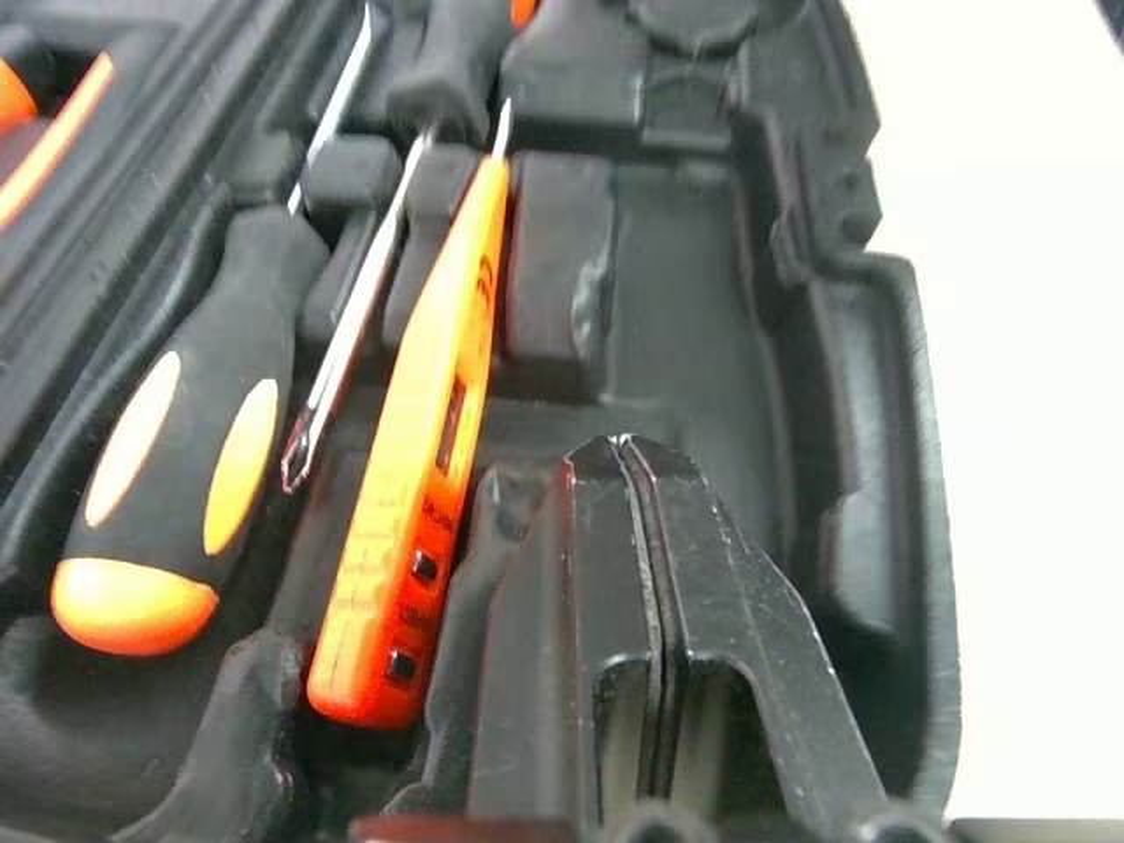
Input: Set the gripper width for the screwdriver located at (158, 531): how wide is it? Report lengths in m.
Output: 0.023 m.
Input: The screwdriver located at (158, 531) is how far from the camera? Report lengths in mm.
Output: 98 mm.
